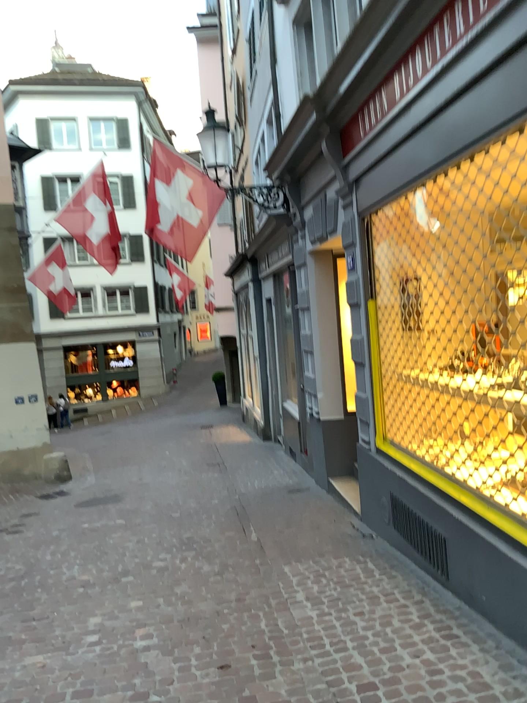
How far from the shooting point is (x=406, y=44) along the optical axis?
3645mm

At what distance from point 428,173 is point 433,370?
1406 millimetres

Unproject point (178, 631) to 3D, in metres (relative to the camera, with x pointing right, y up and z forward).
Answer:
(-0.53, -1.81, 3.67)

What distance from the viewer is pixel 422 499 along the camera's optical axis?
413cm

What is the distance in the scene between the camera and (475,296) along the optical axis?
3.48 metres

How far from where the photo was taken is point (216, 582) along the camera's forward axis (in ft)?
14.7

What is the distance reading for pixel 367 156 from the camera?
4535mm

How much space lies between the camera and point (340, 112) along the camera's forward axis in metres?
4.80

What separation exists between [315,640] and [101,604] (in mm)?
1714

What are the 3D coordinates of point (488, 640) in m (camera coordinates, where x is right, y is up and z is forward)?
(1.22, -1.59, 3.14)

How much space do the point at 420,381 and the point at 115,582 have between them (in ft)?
9.48

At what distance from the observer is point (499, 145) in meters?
3.06

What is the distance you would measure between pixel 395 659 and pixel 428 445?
178cm

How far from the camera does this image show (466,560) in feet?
11.4

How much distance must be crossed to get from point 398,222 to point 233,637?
3.11m

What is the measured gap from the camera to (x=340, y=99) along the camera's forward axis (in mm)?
4648

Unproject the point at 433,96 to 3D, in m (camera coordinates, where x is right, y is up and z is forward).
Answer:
(1.01, 1.45, 3.44)

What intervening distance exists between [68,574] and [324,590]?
7.39 ft
